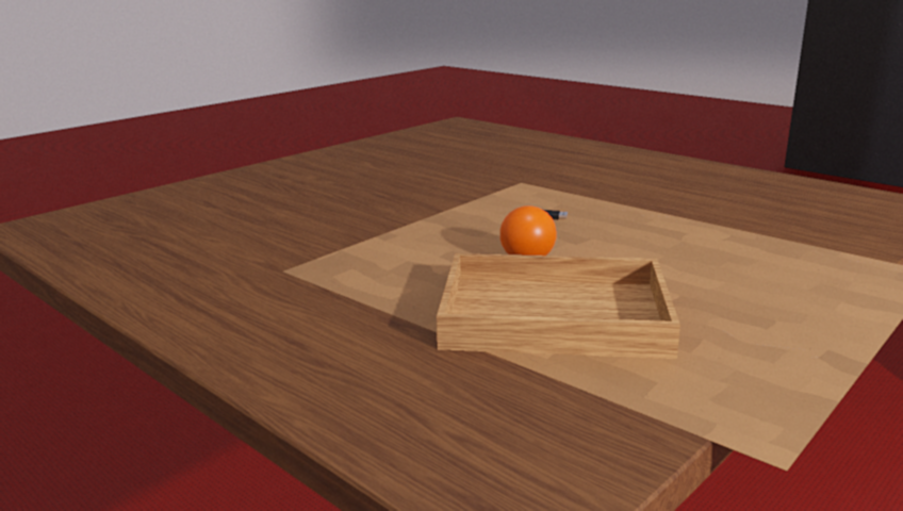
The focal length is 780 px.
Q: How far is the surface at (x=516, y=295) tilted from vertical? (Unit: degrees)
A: 90
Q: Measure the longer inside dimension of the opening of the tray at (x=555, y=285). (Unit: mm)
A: 175
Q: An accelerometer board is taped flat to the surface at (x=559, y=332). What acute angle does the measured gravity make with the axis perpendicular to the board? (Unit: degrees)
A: 90
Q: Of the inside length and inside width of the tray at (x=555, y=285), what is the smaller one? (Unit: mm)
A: 124
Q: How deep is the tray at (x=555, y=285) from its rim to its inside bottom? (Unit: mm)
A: 24
